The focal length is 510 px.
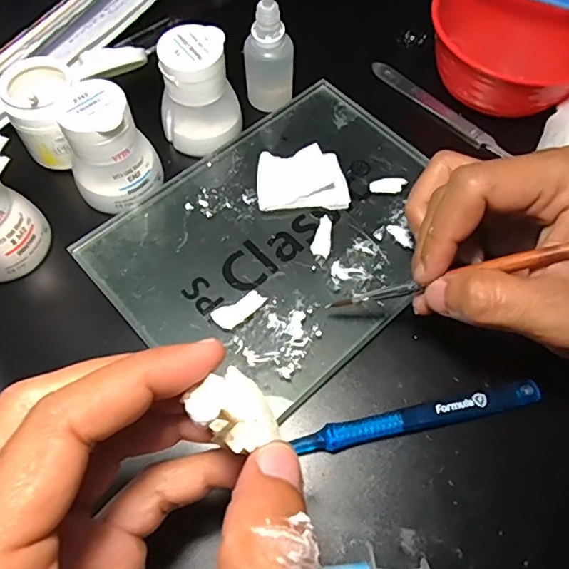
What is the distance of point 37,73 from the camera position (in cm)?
28.4

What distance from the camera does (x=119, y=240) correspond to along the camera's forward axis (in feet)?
0.943

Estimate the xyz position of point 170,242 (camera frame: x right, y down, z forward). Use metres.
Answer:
(-0.065, -0.024, 0.290)

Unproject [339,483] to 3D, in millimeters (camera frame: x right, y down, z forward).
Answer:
(26, 94, 237)

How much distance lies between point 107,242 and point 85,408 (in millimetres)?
182

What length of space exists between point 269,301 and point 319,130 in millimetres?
128

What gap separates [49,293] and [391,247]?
0.686ft

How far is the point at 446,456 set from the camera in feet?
0.796

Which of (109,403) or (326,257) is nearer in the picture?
(109,403)

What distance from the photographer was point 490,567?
0.729ft

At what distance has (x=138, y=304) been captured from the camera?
270 mm

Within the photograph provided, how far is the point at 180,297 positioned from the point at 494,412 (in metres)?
0.171

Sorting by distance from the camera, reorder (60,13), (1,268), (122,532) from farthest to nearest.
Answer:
(60,13)
(1,268)
(122,532)

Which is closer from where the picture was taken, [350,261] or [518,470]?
[518,470]

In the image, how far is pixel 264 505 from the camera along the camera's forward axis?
4.37 inches

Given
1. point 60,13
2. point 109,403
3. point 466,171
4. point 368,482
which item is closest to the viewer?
point 109,403

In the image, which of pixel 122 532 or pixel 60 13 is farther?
pixel 60 13

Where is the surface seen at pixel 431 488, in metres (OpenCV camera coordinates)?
(0.069, 0.096, 0.237)

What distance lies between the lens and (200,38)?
0.282 metres

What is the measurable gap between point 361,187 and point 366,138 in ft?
0.129

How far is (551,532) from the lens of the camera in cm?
22.7

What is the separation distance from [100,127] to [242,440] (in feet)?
0.613

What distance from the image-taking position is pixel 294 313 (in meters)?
0.264
